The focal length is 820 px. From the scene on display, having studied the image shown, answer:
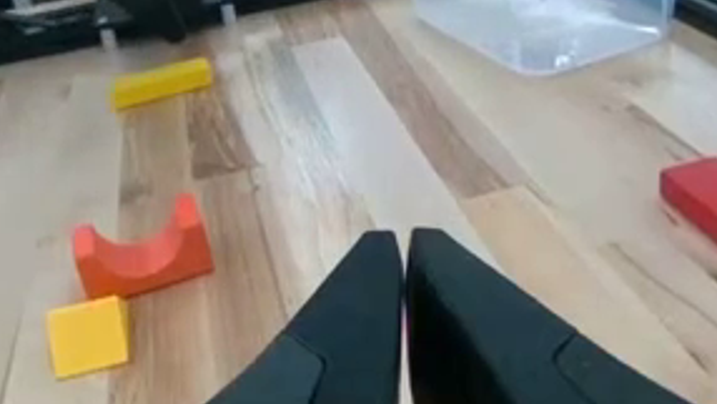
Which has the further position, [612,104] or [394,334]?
[612,104]

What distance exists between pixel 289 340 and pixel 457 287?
0.072 ft

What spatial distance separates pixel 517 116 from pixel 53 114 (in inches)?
13.38

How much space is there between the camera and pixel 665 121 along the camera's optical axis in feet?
1.537

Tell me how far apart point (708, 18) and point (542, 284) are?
1.023 feet

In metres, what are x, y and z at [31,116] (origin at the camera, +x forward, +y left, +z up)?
(0.596, 0.246, 0.064)

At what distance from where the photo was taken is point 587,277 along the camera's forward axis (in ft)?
1.184

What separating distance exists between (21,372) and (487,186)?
0.244 m

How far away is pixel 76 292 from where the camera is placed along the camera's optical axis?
397 mm

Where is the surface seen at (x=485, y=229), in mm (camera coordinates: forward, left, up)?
(401, -61, -13)

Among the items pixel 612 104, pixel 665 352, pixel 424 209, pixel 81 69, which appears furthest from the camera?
pixel 81 69

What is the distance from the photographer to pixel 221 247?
1.365ft

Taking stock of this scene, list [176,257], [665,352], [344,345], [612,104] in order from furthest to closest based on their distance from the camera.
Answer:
1. [612,104]
2. [176,257]
3. [665,352]
4. [344,345]

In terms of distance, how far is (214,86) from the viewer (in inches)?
23.59

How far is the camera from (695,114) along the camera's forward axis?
0.473 meters

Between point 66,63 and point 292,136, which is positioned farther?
point 66,63

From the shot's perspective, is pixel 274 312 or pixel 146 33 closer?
pixel 274 312

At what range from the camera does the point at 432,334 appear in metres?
0.087

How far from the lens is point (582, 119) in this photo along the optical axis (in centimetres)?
48.4

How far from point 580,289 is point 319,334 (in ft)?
0.980

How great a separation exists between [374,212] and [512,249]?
78 millimetres

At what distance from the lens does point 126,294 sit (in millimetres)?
386

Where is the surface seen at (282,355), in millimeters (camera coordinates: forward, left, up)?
(71, 7, -13)
